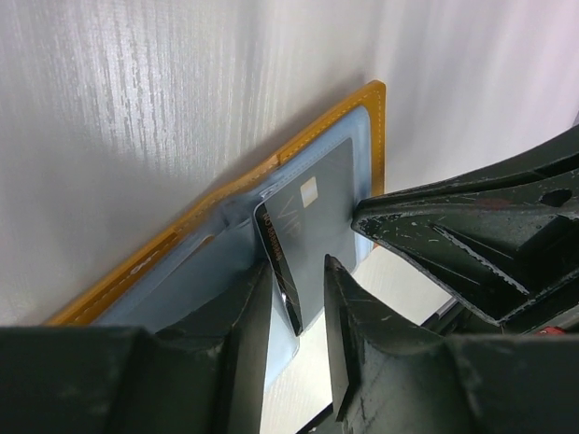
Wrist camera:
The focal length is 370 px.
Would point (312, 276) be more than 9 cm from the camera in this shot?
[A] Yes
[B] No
A
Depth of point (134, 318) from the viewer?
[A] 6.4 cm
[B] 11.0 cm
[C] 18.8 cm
B
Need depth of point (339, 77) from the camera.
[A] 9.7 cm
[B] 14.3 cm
B
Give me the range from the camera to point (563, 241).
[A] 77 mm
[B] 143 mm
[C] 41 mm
B
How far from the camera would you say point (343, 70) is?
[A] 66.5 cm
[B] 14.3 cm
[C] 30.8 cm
B
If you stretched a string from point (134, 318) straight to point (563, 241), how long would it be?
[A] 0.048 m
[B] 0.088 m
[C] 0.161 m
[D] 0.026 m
C
